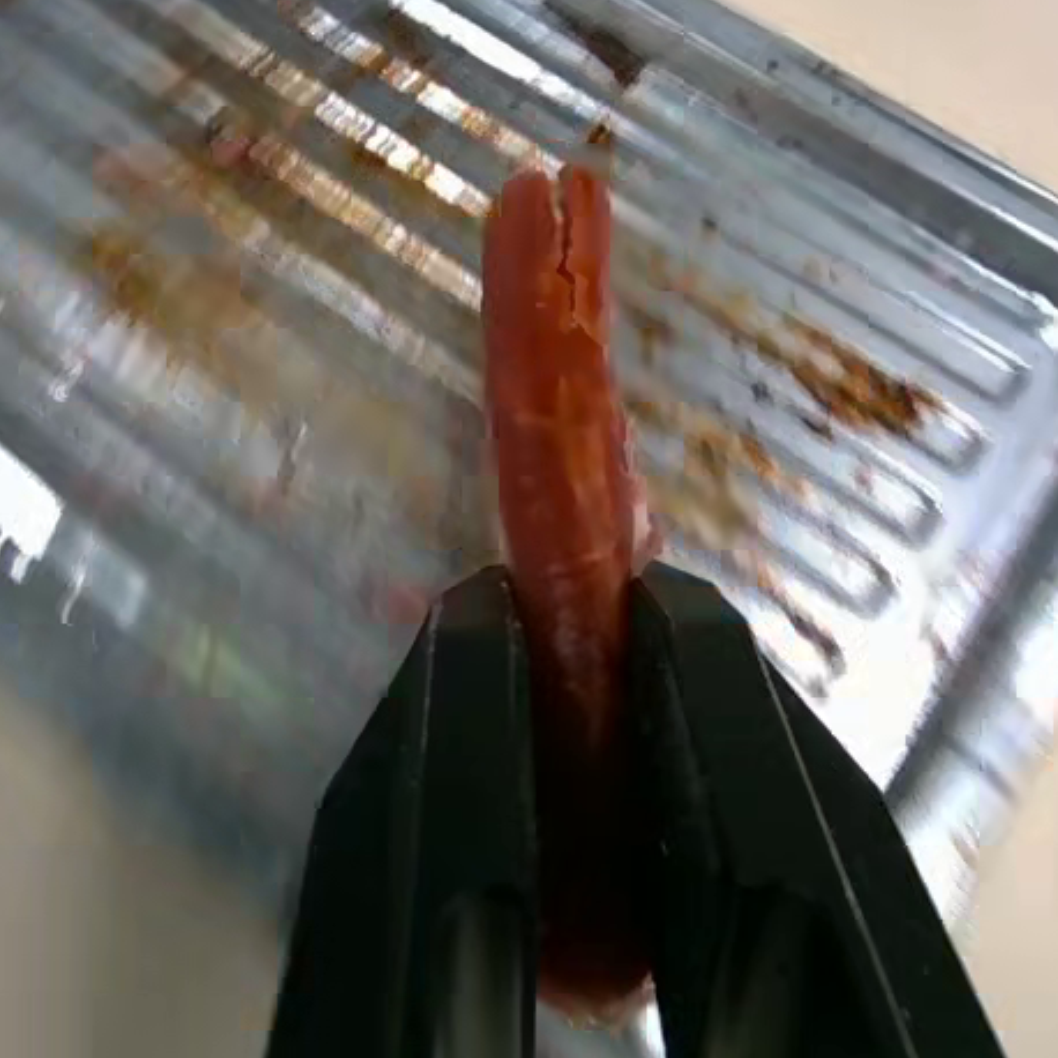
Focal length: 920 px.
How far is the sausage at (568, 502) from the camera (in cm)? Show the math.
Actual size ≈ 8.4 cm
Opposite edges: (536, 171), (617, 1001)
Apparent size = √((617 − 536)² + (1001 − 171)²) = 834 px
Distance from the camera = focal length × actual size ÷ apparent size = 920 × 8.4 ÷ 834 = 9.3 cm
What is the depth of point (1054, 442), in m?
0.133
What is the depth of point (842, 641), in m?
0.125
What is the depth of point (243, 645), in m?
0.120
